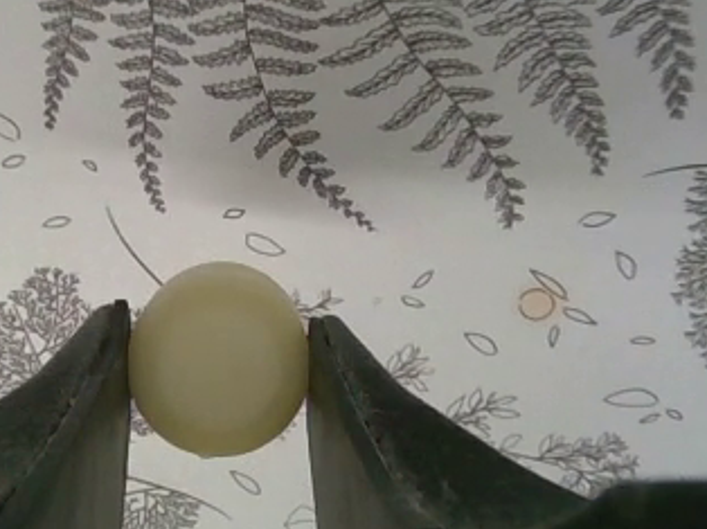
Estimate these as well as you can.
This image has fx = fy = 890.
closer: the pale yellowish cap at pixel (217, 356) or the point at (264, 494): The pale yellowish cap at pixel (217, 356)
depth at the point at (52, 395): 9.9 centimeters
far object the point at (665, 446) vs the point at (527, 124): The point at (665, 446)
